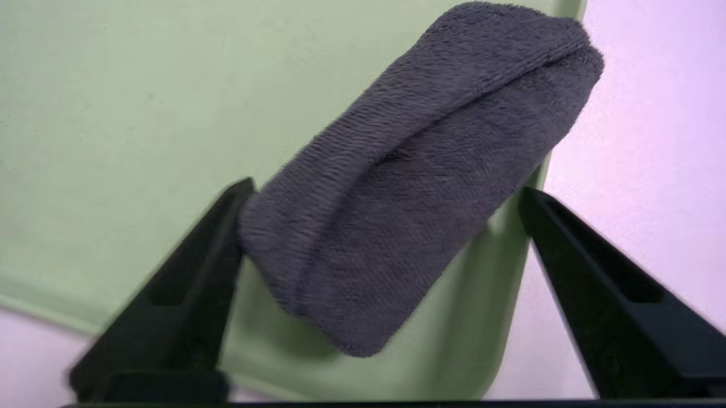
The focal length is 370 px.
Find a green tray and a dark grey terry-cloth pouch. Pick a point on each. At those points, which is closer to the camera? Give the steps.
Green tray: pixel (170, 94), depth ≈ 14.1 cm
Dark grey terry-cloth pouch: pixel (359, 222), depth ≈ 8.9 cm
Comparison: 8.9 < 14.1
Answer: dark grey terry-cloth pouch
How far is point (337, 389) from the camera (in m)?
0.126
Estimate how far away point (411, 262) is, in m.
0.092
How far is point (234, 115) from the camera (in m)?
0.142
